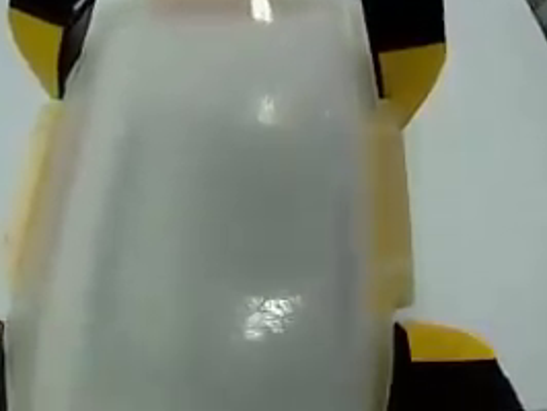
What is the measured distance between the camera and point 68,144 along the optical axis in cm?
15.7

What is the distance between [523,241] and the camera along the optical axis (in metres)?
0.187

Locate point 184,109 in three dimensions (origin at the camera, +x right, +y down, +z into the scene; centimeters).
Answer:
(-3.4, -3.6, 16.0)

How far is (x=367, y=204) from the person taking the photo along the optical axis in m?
0.151

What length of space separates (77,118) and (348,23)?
121 mm

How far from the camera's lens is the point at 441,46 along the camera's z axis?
0.108 metres

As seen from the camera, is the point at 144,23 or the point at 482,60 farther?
the point at 482,60

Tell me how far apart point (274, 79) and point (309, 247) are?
0.067 metres

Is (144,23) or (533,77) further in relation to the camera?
(533,77)

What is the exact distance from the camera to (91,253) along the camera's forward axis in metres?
0.145

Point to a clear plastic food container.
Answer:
(212, 243)

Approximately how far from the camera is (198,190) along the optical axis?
15.1 cm

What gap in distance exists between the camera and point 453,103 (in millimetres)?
212

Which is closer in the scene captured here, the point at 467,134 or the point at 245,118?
the point at 245,118

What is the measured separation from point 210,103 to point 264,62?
0.028m

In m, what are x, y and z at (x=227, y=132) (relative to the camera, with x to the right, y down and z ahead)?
(-0.017, -0.027, 0.157)

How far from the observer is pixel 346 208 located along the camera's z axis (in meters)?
0.149

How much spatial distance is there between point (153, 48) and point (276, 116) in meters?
0.061
